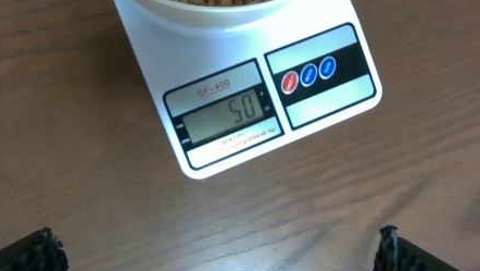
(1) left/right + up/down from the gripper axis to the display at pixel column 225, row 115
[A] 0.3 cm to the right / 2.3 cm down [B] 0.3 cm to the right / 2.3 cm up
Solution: [A]
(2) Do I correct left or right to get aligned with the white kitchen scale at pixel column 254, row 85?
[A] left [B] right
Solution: [B]
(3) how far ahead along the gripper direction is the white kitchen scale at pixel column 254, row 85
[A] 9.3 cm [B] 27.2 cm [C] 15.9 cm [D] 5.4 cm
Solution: [C]
